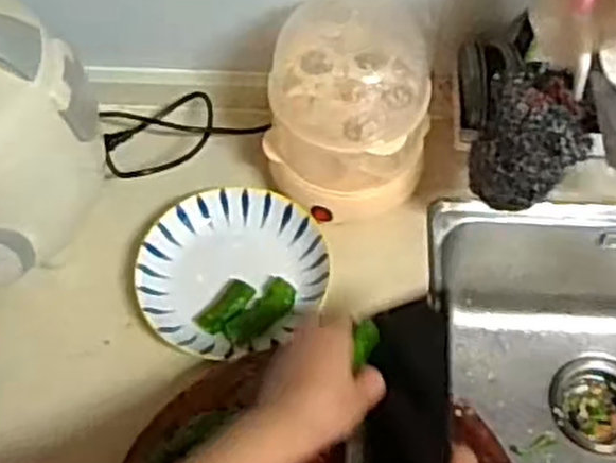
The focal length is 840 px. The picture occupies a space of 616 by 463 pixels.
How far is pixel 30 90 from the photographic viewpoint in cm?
64.1

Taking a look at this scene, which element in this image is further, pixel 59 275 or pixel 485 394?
pixel 485 394

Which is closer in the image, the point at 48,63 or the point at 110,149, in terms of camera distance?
the point at 48,63

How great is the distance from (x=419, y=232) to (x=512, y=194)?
17.1 cm

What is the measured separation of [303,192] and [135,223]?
159 millimetres

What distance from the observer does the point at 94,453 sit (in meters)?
0.720

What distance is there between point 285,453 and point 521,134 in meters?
0.312

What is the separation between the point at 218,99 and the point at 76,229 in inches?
8.25

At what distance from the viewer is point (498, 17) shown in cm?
78.3

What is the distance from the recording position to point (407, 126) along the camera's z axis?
0.711 meters

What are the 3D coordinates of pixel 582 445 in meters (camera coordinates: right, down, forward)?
(0.299, 0.233, 0.911)

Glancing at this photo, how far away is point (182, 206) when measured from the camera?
0.790 meters

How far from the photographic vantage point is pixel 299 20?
71.0 cm

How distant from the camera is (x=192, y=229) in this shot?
79.0cm

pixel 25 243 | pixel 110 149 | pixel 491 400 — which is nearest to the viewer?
pixel 25 243

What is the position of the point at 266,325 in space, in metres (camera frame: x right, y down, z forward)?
(-0.037, 0.084, 0.750)

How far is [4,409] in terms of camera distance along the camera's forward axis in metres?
0.717

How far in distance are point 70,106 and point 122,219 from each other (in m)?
0.133

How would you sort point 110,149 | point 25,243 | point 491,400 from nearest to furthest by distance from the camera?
1. point 25,243
2. point 110,149
3. point 491,400

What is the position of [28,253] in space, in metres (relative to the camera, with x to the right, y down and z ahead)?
(-0.236, 0.018, 0.711)

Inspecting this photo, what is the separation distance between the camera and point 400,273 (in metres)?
0.781

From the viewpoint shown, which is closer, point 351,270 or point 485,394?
point 351,270

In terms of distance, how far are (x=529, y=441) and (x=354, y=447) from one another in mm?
355
